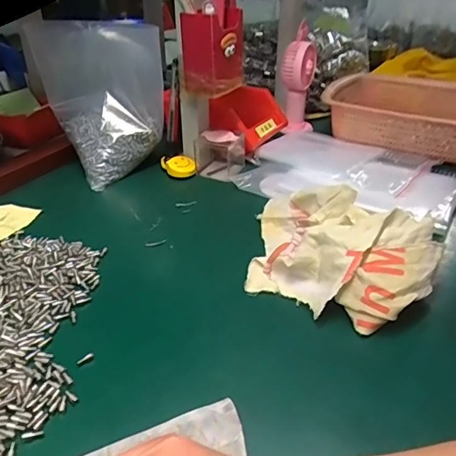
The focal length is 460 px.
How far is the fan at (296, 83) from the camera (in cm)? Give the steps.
Opposite edges: (301, 21), (295, 131)
True size ≈ 18.8 cm
Apparent size = √((301 - 295)² + (131 - 21)²) = 110 px
Distance from the camera = focal length · true size / apparent size = 460 · 18.8 / 110 = 78.6 cm
